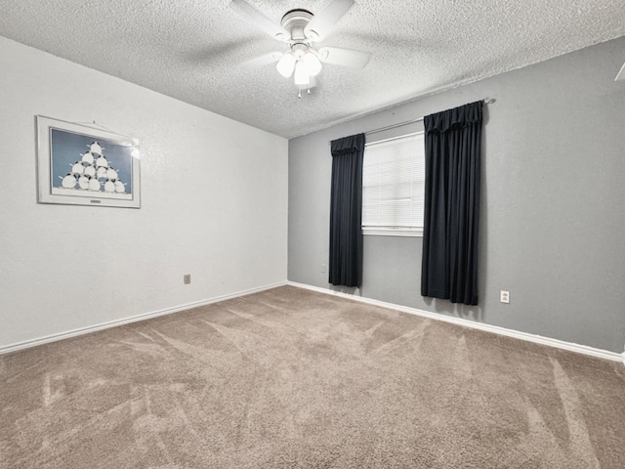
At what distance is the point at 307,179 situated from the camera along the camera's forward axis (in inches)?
166

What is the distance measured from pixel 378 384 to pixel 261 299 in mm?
2247

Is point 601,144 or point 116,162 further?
point 116,162

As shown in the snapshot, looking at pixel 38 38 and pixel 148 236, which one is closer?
pixel 38 38

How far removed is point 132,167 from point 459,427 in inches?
136

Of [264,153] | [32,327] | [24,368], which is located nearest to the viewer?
[24,368]

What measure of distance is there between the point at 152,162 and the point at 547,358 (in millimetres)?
4113

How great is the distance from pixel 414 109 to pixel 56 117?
3536 mm

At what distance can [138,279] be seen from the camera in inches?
111

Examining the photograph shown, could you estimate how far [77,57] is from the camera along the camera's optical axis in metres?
2.30

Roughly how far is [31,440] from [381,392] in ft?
5.93

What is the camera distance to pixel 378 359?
2.04 meters

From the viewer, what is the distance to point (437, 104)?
113 inches

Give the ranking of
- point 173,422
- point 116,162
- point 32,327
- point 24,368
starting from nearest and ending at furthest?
point 173,422
point 24,368
point 32,327
point 116,162

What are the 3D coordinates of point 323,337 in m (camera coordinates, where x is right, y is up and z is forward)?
(0.10, -0.95, 2.43)

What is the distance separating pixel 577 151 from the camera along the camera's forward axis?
83.9 inches

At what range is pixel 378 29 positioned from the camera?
194 cm

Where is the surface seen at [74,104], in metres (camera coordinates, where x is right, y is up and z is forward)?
(-2.17, 1.19, 2.39)

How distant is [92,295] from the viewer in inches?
99.3

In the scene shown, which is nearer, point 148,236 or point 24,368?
point 24,368

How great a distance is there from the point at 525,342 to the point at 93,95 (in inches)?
181

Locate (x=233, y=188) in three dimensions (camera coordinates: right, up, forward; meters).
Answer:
(-1.11, 0.66, 3.72)

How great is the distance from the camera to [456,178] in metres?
2.70
